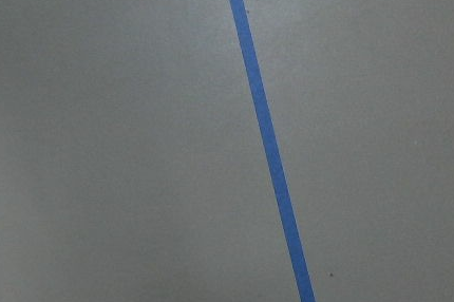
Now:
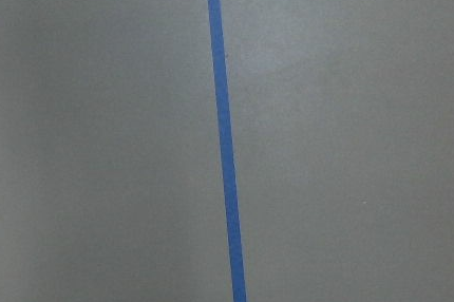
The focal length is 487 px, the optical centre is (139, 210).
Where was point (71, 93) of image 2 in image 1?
[91, 73]
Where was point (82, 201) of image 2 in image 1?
[119, 182]
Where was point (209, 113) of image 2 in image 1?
[238, 73]
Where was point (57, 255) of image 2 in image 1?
[101, 240]
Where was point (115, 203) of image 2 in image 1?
[153, 179]
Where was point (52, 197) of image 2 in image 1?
[87, 183]
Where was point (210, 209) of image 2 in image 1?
[253, 172]
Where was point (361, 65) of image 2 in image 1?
[391, 1]
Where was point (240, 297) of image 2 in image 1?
[297, 257]
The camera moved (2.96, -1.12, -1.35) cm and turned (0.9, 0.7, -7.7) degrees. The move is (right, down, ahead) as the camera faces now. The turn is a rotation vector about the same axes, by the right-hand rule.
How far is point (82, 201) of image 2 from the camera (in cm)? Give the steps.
Match in image 1: (119, 182)
Lens distortion: small
Without the rotation = (119, 182) rotated by (-0.9, -0.7, 7.7) degrees = (116, 187)
Shift in x = 116 − 82 = 34 px
Pixels from centre = 116 − 139 = -23 px
Depth = (focal length × move right − pixels from centre × move ahead) ÷ shift = (487 × 2.96 − (-23) × (-1.35)) ÷ 34 = (1441.52 − 31.05) ÷ 34 = 1410.47 ÷ 34 = 41.5 cm
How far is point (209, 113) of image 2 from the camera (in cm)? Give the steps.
Match in image 1: (238, 73)
Lens distortion: small
Without the rotation = (238, 73) rotated by (-0.9, -0.7, 7.7) degrees = (248, 96)
Shift in x = 248 − 209 = 39 px
Pixels from centre = 248 − 139 = 109 px
Depth = (focal length × move right − pixels from centre × move ahead) ÷ shift = (487 × 2.96 − 109 × (-1.35)) ÷ 39 = (1441.52 − (-147.15)) ÷ 39 = 1588.67 ÷ 39 = 40.7 cm
